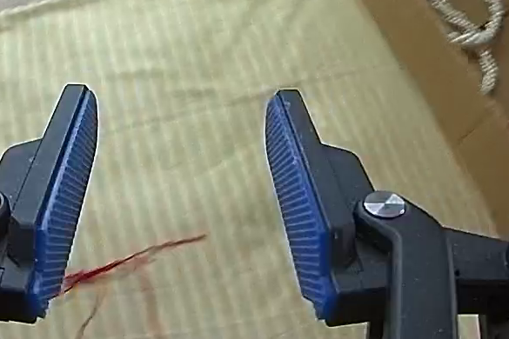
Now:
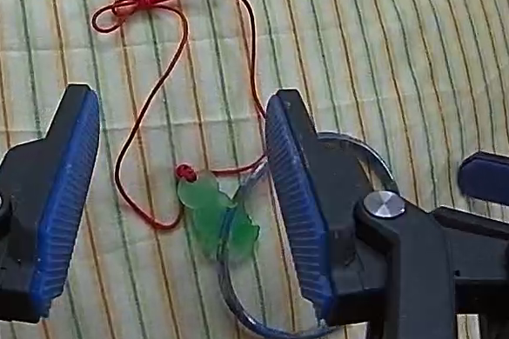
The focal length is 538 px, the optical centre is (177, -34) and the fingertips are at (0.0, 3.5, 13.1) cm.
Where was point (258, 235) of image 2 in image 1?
out of view
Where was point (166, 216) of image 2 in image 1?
out of view
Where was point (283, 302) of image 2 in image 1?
out of view
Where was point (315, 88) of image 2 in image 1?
[199, 316]
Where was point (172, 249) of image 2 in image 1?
out of view
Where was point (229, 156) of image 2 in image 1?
out of view
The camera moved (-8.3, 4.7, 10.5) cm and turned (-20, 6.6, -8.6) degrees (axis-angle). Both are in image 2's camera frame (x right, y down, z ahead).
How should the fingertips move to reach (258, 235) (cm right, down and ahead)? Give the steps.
Match in image 1: out of view, so can't triangulate
Depth by eye ≈ 14.7 cm
Right of the camera ≈ 2.5 cm
Down from the camera ≈ 8.2 cm
From the fingertips = (right, down, depth) - fingertips = (2.5, 8.2, 14.7) - (0.0, 3.5, 13.1) = (2.5, 4.7, 1.6) cm
Between the fingers? no
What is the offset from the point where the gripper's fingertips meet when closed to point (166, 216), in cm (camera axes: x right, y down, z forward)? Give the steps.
Match in image 1: out of view, so can't triangulate
Depth by eye ≈ 14.3 cm
Right of the camera ≈ -0.3 cm
Down from the camera ≈ 7.2 cm
From the fingertips = (right, down, depth) - fingertips = (-0.3, 7.2, 14.3) - (0.0, 3.5, 13.1) = (-0.3, 3.7, 1.2) cm
Between the fingers? no
